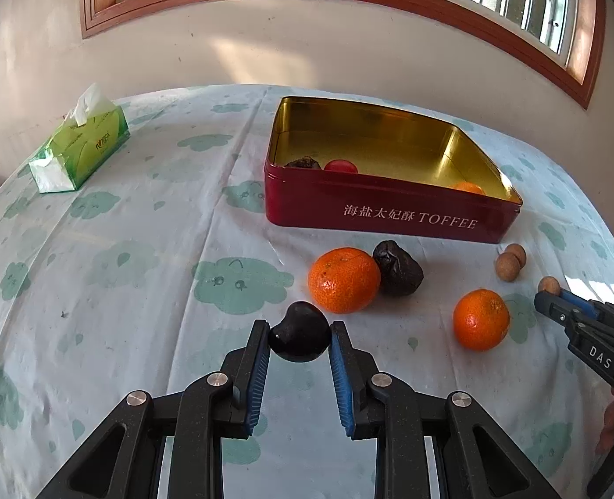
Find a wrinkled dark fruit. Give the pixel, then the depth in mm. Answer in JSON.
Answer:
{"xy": [398, 267], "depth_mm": 157}

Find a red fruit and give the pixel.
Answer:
[340, 166]

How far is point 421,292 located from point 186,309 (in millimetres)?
158

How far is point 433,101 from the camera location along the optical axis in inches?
21.88

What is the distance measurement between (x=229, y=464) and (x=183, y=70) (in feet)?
2.50

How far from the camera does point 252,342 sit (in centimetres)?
9.7

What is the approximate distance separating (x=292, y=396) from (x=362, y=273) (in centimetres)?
7.7

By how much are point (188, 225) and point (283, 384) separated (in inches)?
5.57

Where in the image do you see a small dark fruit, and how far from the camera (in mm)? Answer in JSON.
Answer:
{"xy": [300, 332], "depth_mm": 108}

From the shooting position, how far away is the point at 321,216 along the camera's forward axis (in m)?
0.20

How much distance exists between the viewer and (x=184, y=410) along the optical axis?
59mm

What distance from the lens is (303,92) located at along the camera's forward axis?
0.45m

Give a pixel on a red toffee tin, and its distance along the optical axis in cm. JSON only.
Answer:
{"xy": [384, 210], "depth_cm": 19.6}

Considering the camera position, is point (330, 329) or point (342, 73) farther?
point (342, 73)

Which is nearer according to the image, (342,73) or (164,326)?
(164,326)

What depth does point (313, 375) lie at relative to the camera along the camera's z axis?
135 mm

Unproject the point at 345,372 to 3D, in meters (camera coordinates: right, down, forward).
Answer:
(0.013, 0.041, 0.082)

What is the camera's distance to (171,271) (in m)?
0.17

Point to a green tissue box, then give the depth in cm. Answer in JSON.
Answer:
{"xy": [81, 149], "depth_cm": 21.7}

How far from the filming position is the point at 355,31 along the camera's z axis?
0.46 m

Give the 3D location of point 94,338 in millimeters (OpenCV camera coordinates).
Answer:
(-138, 57, 129)

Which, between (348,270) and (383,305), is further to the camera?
(383,305)
